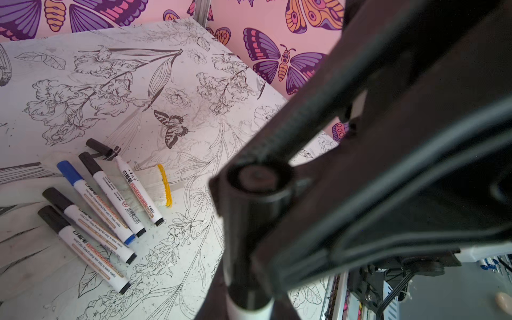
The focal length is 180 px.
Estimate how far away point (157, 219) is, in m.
0.257
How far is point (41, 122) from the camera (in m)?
0.276
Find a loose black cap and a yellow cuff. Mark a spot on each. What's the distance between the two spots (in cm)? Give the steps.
Loose black cap: at (99, 147), depth ≈ 28.1 cm
Yellow cuff: at (166, 186), depth ≈ 29.3 cm
Difference across the image ≈ 11.5 cm
Depth difference = 29.3 - 28.1 = 1.2 cm
Distance = sqrt(difference across the image^2 + depth difference^2) = sqrt(11.5^2 + 1.2^2) = 11.6 cm
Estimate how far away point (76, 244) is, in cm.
21.2
